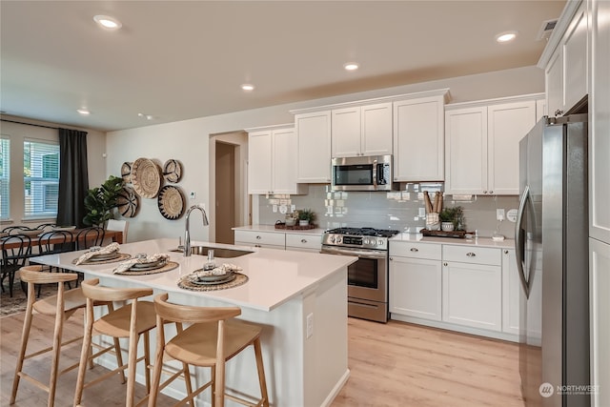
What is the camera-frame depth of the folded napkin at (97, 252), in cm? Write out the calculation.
Edges: (75, 261), (120, 247)
Real size across the view ≈ 34.0 cm
Size in pixels = √((120 - 75)² + (261 - 247)²) = 47 px
Focal length ≈ 330 px
Depth = focal length · real size / size in pixels = 330 · 34.0 / 47 = 238.7 cm
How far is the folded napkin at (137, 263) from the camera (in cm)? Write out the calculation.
Edges: (115, 268), (168, 262)
Real size across the view ≈ 34.1 cm
Size in pixels = √((168 - 115)² + (268 - 262)²) = 53 px
Depth = focal length · real size / size in pixels = 330 · 34.1 / 53 = 212.3 cm
